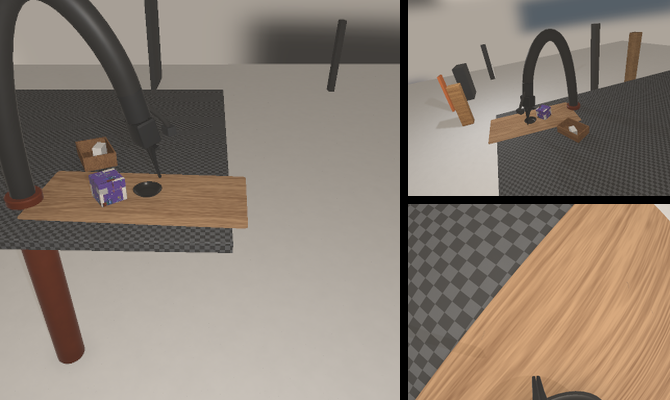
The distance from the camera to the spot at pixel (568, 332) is 0.130 m.
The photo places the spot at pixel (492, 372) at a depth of 0.120 m.
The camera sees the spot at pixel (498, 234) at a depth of 0.129 m.
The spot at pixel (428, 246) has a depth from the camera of 0.120 m.
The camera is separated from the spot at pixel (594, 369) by 0.131 m.
